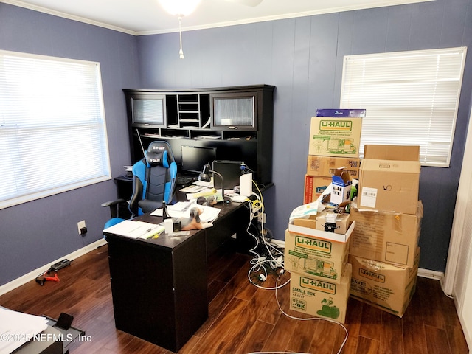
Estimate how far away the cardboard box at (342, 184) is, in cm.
247.3
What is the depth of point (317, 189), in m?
2.906
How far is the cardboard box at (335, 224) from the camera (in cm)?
222.7
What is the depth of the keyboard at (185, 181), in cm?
363.5
